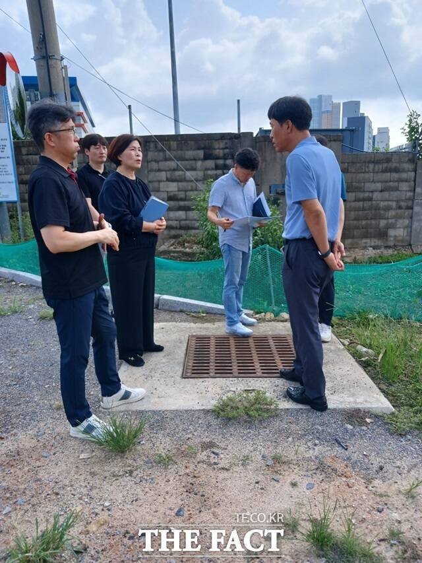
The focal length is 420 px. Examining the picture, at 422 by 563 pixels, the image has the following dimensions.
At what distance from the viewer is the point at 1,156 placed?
7.57 metres

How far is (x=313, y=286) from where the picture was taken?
267 centimetres

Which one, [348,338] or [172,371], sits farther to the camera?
[348,338]

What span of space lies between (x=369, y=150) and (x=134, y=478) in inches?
573

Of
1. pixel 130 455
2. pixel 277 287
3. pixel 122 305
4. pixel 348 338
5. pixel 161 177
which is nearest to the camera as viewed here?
pixel 130 455

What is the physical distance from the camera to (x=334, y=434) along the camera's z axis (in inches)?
98.7

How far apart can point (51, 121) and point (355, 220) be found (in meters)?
8.16

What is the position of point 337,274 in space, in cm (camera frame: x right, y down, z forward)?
(147, -8, 482)

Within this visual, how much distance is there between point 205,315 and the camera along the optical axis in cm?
490

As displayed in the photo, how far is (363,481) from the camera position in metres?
2.12

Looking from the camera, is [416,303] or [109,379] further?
[416,303]

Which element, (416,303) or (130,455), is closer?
(130,455)

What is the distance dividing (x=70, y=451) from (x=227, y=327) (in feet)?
6.81

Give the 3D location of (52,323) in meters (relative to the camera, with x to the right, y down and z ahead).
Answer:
(-1.78, 0.47, 4.67)

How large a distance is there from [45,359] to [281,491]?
254 cm

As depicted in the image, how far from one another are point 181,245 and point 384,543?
22.8 ft

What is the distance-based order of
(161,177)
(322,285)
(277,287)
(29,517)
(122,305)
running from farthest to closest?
(161,177) → (277,287) → (122,305) → (322,285) → (29,517)

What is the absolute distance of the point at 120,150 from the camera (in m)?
3.15

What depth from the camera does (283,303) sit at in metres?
4.86

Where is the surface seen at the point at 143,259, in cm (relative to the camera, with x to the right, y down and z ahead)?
(-54, -18, 334)

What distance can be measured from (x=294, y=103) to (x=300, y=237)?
82 cm

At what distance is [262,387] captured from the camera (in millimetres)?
3076

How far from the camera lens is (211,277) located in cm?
509
